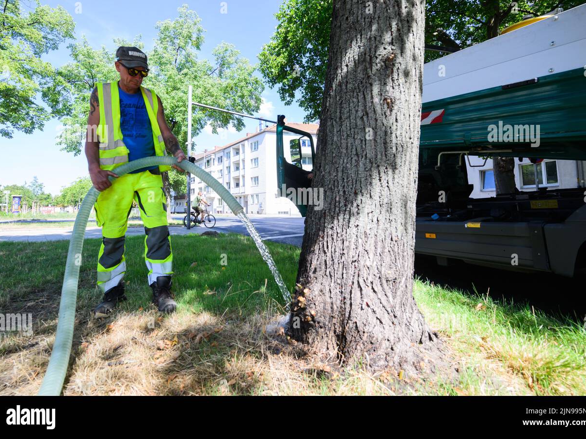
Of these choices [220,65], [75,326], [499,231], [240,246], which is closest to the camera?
[75,326]

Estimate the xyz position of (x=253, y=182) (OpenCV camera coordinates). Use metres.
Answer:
(-6.15, -5.71, 49.49)

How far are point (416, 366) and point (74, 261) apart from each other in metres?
2.41

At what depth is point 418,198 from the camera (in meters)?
5.02

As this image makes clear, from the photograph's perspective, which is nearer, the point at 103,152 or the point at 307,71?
the point at 103,152

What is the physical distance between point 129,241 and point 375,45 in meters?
7.58

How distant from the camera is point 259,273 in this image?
381 cm

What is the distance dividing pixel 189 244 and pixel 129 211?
13.7 ft

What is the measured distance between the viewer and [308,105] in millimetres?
12174

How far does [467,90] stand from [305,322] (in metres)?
3.21

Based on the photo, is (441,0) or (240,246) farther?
(441,0)

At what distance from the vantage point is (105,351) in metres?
2.02

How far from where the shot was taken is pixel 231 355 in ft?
6.30

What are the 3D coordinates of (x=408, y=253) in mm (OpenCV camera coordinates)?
(709, 209, 1944)

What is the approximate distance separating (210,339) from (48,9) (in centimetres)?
2281

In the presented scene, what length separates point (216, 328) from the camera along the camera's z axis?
2.26 m

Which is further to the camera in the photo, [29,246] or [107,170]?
[29,246]

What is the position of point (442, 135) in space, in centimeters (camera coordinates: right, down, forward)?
(174, -98, 368)

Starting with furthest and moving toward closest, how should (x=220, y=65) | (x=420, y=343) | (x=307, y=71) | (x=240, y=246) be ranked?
(x=220, y=65)
(x=307, y=71)
(x=240, y=246)
(x=420, y=343)

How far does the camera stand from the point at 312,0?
984 centimetres

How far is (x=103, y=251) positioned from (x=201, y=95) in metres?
17.4

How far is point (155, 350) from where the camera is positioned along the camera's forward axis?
2016mm

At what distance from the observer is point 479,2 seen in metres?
8.29
